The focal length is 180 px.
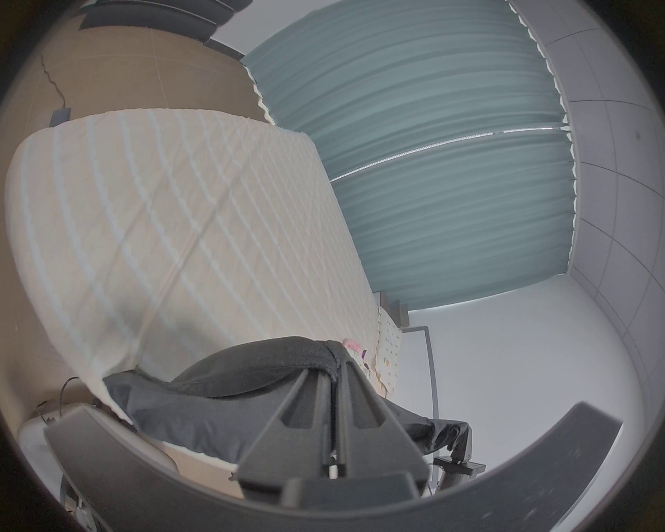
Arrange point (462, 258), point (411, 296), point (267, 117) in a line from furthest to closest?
point (411, 296) → point (462, 258) → point (267, 117)

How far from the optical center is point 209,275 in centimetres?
34.4

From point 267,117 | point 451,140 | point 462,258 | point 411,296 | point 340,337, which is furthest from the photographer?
point 411,296

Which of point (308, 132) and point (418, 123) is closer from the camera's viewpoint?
point (418, 123)

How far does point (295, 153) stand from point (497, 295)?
96.91 inches

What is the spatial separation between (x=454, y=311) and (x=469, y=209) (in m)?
1.12

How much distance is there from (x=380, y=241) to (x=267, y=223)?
1.40 m

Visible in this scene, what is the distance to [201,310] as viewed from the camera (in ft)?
1.02

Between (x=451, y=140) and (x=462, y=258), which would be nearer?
(x=451, y=140)

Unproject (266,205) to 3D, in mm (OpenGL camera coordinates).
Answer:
(-219, 202, -570)

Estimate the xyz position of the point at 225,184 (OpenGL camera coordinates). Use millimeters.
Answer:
(-290, 222, -419)

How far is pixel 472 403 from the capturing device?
36.81 inches

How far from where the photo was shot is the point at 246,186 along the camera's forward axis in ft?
1.63

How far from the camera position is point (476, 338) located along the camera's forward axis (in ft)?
4.52

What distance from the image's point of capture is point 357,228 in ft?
5.75

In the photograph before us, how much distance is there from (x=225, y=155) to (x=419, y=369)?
1926 millimetres

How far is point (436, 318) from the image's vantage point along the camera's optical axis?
1814mm

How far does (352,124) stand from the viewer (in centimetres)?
127.6

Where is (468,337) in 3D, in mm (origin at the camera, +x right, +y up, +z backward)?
(1347, -702, -1432)

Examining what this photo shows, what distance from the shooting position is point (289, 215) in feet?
2.25

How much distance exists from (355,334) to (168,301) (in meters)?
0.97

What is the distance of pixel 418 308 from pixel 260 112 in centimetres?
269.8

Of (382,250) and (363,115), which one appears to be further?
(382,250)
